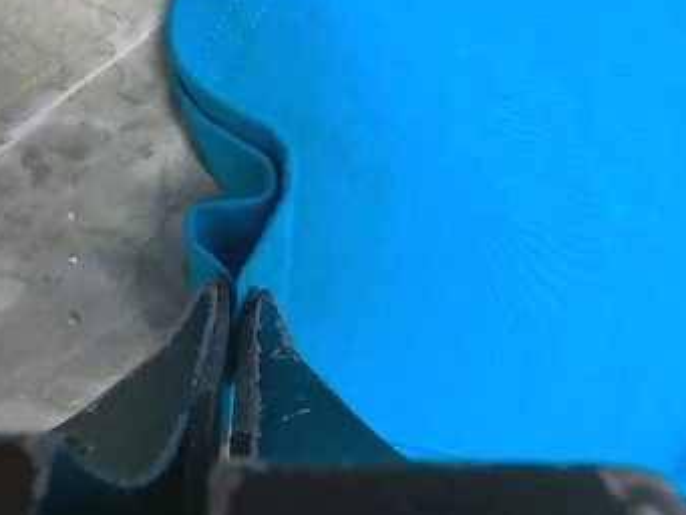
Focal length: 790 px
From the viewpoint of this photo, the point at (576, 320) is 30 cm away.
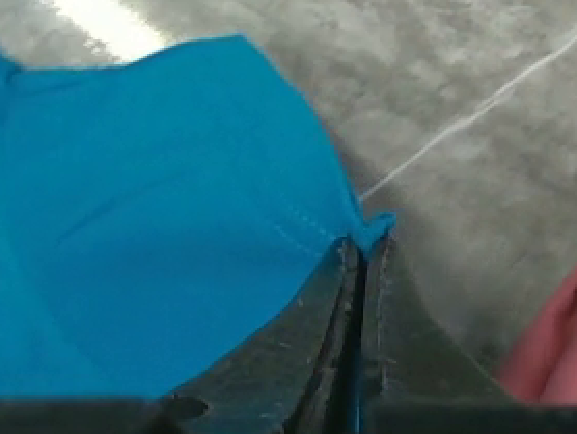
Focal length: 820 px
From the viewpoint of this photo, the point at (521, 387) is 25 cm away.
